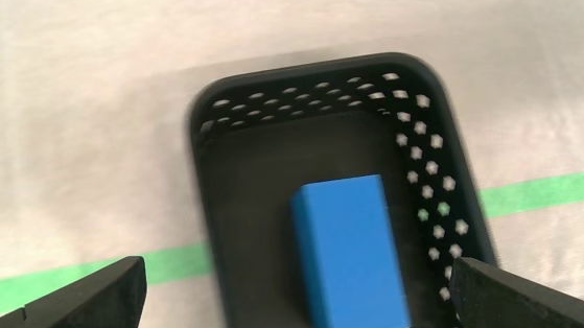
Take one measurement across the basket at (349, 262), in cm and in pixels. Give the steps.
Physical size ≈ 13.4 cm
Edges: (219, 288), (487, 235)
Apparent size = sqrt((487 - 219)^2 + (288 - 235)^2) = 273 px
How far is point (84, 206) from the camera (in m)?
0.24
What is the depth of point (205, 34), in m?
0.27
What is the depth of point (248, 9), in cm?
27.4
